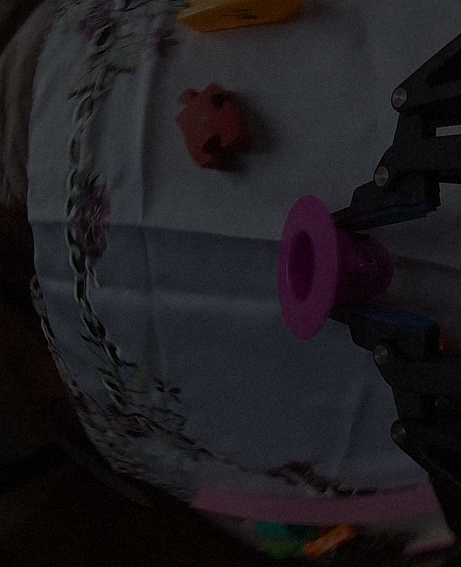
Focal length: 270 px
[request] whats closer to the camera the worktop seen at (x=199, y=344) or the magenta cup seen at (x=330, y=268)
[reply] Going with the magenta cup.
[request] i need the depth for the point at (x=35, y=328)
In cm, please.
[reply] 44.6 cm from the camera.
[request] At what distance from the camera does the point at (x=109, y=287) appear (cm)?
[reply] 22.1 cm, roughly.
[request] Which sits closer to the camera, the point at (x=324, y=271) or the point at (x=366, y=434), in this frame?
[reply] Looks like the point at (x=324, y=271).
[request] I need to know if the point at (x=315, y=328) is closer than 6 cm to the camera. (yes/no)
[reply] no
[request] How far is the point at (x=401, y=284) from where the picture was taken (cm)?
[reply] Estimated at 12.0 cm.
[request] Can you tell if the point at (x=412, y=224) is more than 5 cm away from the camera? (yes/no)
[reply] yes
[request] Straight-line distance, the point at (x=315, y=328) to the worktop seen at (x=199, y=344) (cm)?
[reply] Best guess: 11.5 cm.
